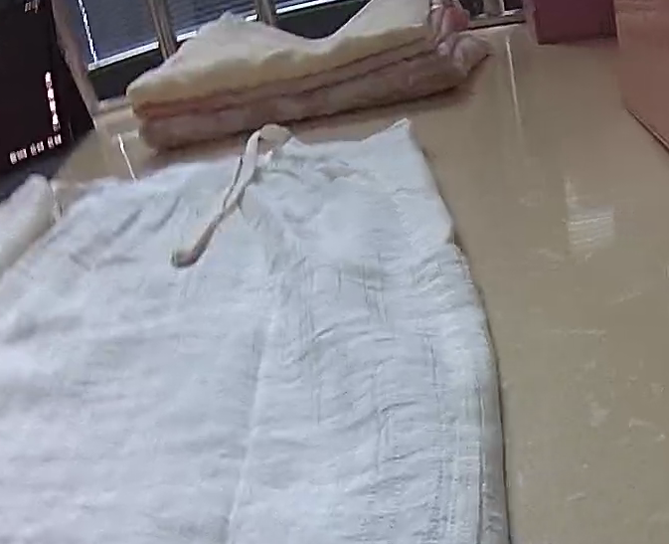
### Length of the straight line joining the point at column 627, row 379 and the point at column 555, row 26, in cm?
approx. 53.2 centimetres

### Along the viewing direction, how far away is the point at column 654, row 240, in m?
approx. 0.286 metres

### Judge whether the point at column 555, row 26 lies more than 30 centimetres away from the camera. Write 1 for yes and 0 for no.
1

